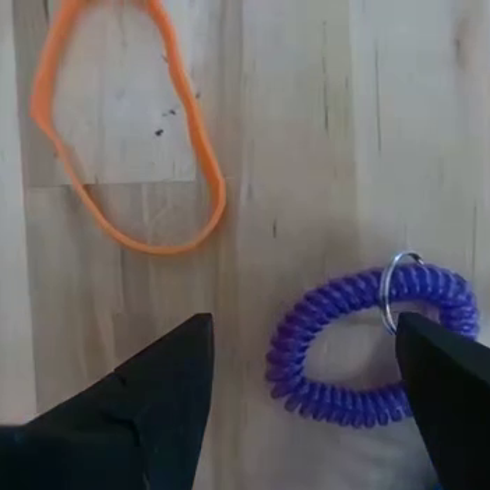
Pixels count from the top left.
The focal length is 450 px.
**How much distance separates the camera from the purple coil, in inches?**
4.7 inches

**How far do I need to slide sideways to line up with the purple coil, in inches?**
1.2 inches to the right

